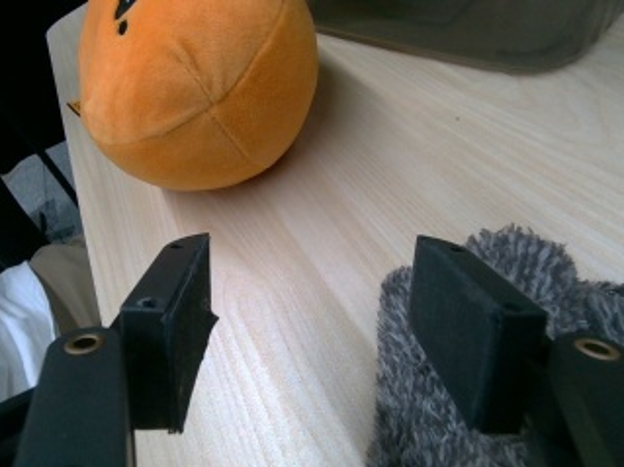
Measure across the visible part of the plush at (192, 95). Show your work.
Physical span: about 10.5 cm
Edges: (81, 95), (312, 95)
Span in pixels = 312 - 81 = 231 px
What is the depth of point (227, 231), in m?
0.219
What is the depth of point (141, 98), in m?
0.170
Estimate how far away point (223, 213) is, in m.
0.228
